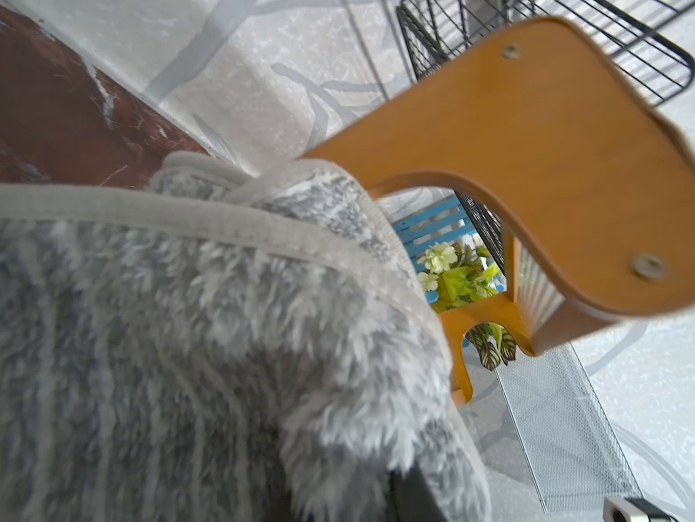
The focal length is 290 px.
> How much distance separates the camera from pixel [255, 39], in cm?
The camera is 32.3 centimeters from pixel [255, 39].
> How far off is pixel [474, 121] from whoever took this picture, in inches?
Somewhere near 4.3 inches.
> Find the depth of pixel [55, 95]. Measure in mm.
Looks like 243 millimeters.
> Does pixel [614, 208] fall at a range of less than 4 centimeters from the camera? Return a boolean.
false
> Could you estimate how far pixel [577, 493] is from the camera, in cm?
Estimated at 64.6 centimeters.
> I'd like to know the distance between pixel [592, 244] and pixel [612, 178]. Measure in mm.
Estimated: 22 millimeters.
